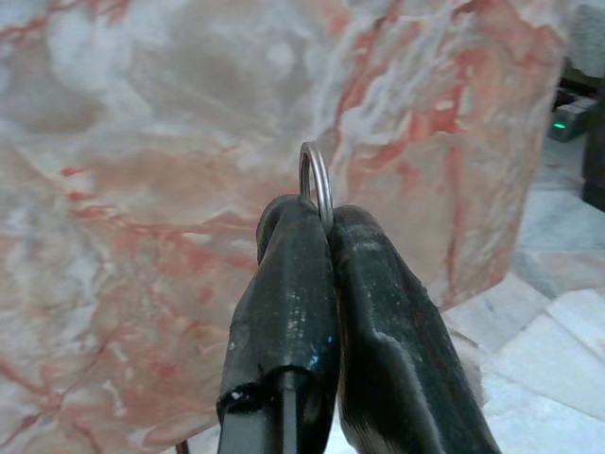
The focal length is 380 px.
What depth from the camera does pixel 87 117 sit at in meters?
0.30

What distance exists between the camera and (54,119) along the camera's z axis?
0.960 feet

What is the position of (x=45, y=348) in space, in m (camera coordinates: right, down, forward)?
(-0.260, 0.136, 0.399)

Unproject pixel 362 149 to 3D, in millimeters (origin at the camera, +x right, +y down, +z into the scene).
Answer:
(77, -79, 427)

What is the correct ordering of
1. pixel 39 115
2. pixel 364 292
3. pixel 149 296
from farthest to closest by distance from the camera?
pixel 149 296 > pixel 39 115 > pixel 364 292

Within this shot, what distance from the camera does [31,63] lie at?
0.27 metres

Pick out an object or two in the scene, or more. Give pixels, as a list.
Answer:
- silver key ring (319,181)

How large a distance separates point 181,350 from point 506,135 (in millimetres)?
519

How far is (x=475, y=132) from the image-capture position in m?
0.49

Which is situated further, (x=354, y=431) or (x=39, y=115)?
(x=39, y=115)

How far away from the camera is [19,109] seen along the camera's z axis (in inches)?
11.06

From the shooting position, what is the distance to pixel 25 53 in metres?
0.27

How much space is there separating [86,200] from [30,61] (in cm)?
11.4

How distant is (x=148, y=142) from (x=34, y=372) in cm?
28.9

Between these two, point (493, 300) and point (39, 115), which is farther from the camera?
point (493, 300)

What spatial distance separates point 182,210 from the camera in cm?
37.7

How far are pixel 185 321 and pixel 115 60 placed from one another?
293 millimetres

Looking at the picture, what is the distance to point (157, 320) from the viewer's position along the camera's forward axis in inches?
17.18
